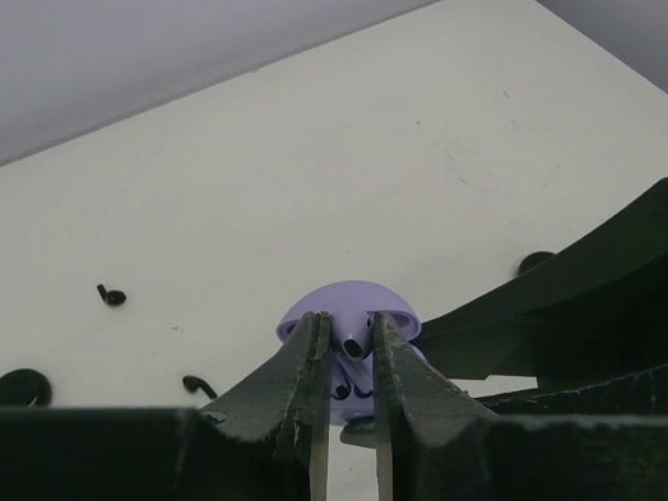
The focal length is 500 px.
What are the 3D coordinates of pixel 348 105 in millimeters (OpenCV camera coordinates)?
(18, -171, 594)

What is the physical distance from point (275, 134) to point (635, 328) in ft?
1.57

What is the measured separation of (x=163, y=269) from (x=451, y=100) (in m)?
0.38

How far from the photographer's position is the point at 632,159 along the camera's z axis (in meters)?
0.53

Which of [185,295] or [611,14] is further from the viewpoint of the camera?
[611,14]

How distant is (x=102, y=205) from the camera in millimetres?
528

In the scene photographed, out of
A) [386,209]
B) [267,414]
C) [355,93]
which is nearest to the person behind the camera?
[267,414]

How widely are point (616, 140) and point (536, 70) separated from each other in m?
0.14

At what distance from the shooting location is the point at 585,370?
0.543ft

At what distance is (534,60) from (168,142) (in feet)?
1.50

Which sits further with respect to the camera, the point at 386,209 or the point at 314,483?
the point at 386,209

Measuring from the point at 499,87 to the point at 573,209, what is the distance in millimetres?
193

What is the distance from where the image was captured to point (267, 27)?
2.067 feet

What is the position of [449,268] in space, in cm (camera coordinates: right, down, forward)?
(10.8, 1.7, 46.4)

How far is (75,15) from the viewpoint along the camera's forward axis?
0.52m

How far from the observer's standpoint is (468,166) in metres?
0.53

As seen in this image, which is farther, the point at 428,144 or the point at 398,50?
the point at 398,50

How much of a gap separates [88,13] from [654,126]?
0.62 meters

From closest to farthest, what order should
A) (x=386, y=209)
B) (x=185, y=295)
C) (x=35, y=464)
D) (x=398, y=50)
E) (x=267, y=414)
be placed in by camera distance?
(x=35, y=464) → (x=267, y=414) → (x=185, y=295) → (x=386, y=209) → (x=398, y=50)

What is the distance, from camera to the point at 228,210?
0.52 m

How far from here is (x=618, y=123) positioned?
1.828 ft

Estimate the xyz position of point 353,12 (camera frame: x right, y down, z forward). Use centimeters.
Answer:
(2.7, -32.0, 67.6)

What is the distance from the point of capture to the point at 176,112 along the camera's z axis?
60.1 cm
